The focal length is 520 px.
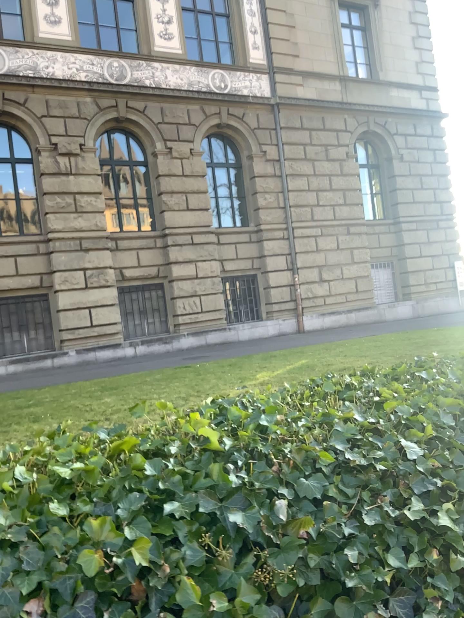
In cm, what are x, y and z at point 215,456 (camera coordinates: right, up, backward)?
(-4, -37, -125)

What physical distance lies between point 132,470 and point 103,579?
30 cm

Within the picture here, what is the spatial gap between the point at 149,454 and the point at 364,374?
0.96 m

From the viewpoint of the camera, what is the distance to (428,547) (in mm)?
1061

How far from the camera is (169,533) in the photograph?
1033 mm

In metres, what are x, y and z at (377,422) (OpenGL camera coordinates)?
(0.40, -0.33, -1.41)

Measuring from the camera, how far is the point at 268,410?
155cm

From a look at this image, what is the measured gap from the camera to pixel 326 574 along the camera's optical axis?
1019mm

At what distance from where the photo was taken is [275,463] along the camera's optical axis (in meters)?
1.22

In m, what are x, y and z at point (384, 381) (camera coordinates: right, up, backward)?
(0.53, -0.28, -1.80)

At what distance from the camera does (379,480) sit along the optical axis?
1.20m

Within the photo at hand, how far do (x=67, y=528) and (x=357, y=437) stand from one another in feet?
2.32

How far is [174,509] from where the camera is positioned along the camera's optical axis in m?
1.08

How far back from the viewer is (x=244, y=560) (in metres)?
1.02

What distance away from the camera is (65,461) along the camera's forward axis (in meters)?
1.24

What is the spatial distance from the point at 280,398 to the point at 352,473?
500 mm
